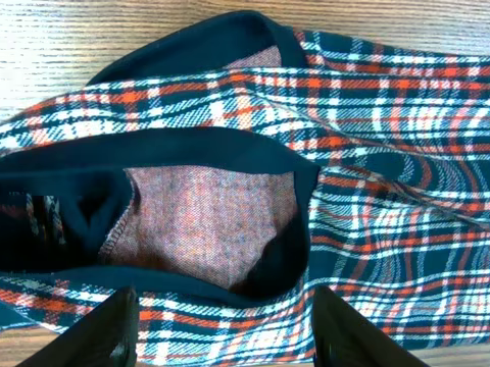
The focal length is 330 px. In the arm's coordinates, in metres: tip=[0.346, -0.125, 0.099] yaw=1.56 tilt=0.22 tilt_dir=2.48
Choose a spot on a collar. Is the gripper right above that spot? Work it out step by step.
Collar: at (115, 218)
Going straight down, the gripper lands at: (204, 199)
Offset right in the picture ≈ -0.047 m
Offset up in the picture ≈ -0.008 m
Picture right, in the arm's axes = (cos(yaw), sin(yaw)) = (cos(1.56), sin(1.56)) = (0.011, 1.000)
Picture up, in the arm's axes = (-sin(yaw), cos(yaw)) = (-1.000, 0.011)
Move = offset right * picture right + offset up * picture up = -0.047 * (0.011, 1.000) + (-0.008) * (-1.000, 0.011) = (0.007, -0.047) m
Target = tip + move = (0.346, -0.125) + (0.007, -0.047) = (0.353, -0.172) m
Length of the move = sqrt(0.007^2 + (-0.047)^2) = 0.048 m
Lined up (within 0.02 m)? 0.048 >= 0.02, so no
